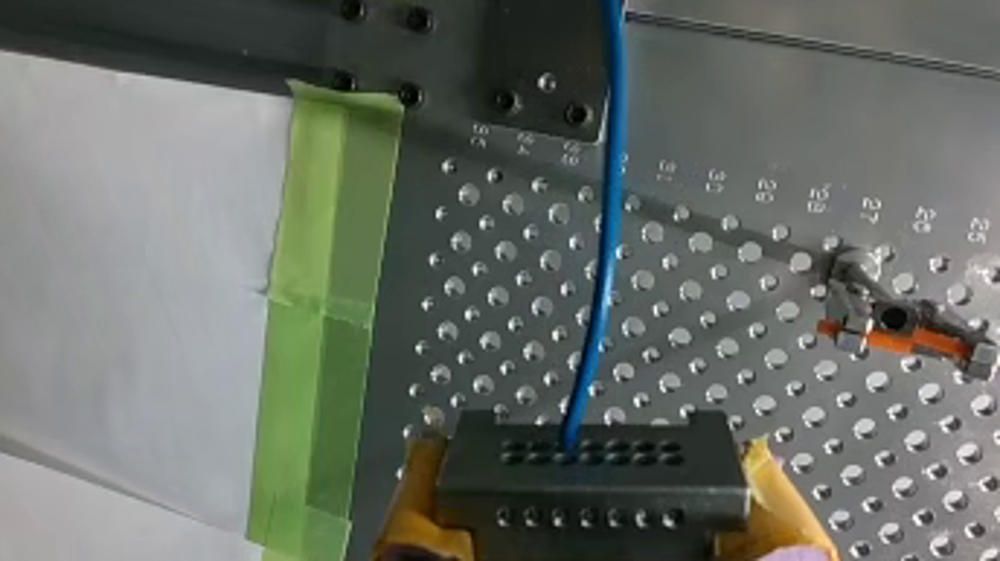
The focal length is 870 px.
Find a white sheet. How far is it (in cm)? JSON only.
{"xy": [123, 167], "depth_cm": 40.3}
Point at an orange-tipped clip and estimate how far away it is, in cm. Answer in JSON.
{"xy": [920, 344], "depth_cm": 18.9}
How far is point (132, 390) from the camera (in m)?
0.425
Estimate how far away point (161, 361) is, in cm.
41.8
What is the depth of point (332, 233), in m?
0.386
